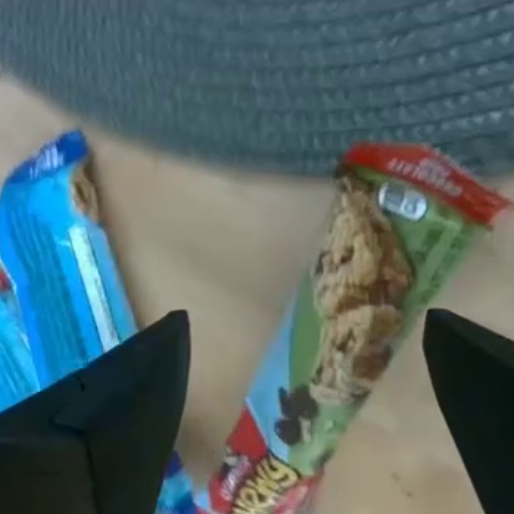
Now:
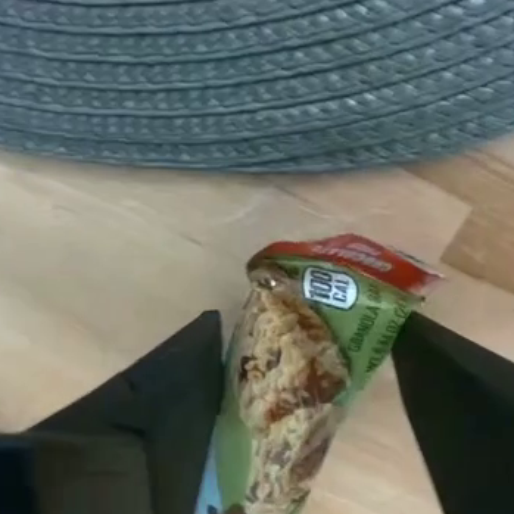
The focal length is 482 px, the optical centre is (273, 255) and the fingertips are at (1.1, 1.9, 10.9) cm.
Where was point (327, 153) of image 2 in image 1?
[510, 154]
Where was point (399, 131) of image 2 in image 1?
out of view
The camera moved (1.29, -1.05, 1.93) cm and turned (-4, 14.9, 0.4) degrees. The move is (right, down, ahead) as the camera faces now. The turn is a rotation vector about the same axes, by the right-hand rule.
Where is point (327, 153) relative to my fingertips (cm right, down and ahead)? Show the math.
Match in image 1: (510, 154)
Lens distortion: small
Without the rotation = (510, 154) rotated by (4, -14.9, -0.4) degrees = (371, 127)
Shift in x = 371 − 327 = 44 px
Pixels from centre = 371 − 273 = 98 px
Depth = (focal length × move right − pixels from centre × move ahead) / shift = (482 × 1.29 − 98 × 1.93) / 44 = (621.78 − 189.14) / 44 = 432.64 / 44 = 9.8 cm
Right of the camera = (x − centre x) × depth / focal length = (327 − 273) × 9.8 / 482 = 1.1 cm
Down from the camera = (y − centre y) × depth / focal length = (153 − 255) × 9.8 / 482 = -2.1 cm
From the fingertips = (right, down, depth) − fingertips = (1.1, -2.1, 9.8) − (1.1, 1.9, 10.9) = (0.0, -4.0, -1.1) cm
Would closing now pinch that exact spot? no
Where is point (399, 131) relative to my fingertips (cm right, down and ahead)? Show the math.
Match in image 1: out of view, so can't triangulate
Depth ≈ 9.4 cm
Right of the camera = (x − centre x) × depth / focal length = (399 − 273) × 9.4 / 482 = 2.5 cm
Down from the camera = (y − centre y) × depth / focal length = (131 − 255) × 9.4 / 482 = -2.4 cm
From the fingertips = (right, down, depth) − fingertips = (2.5, -2.4, 9.4) − (1.1, 1.9, 10.9) = (1.4, -4.3, -1.5) cm
Would closing now pinch that exact spot? no
